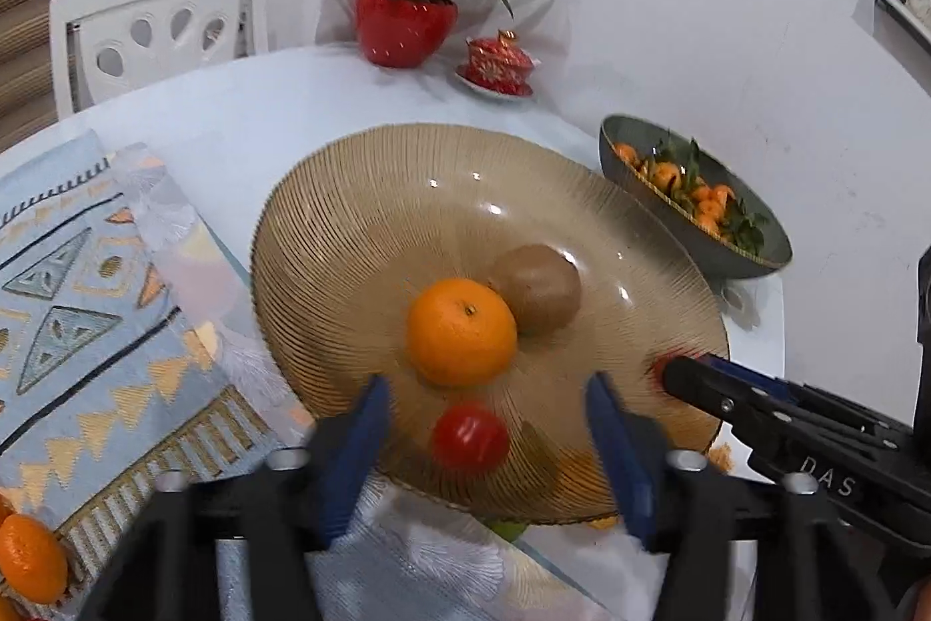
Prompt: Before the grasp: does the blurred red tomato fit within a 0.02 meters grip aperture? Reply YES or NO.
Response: NO

